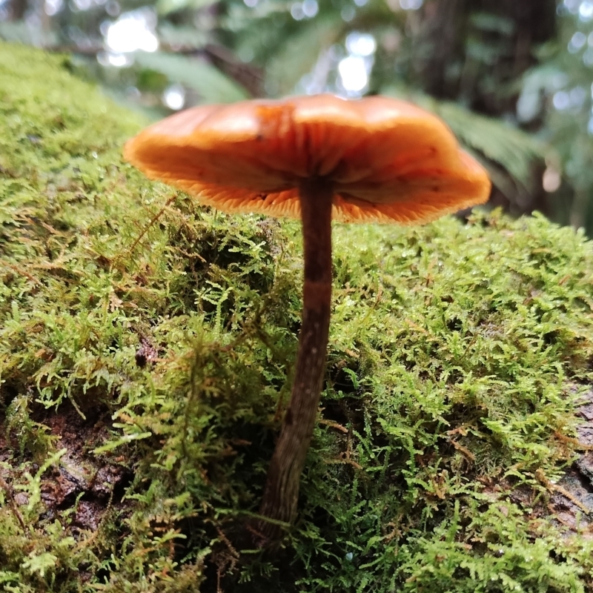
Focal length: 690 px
Please work out how wide the mushroom is. Tell me briefly. Answer: 47 millimeters or so.
Report the longest visible dimension of the mushroom stem. Tell me briefly. Answer: Best guess, 48 millimeters.
width of the mushroom stem? Tell me briefly. Answer: Maybe 4 millimeters.
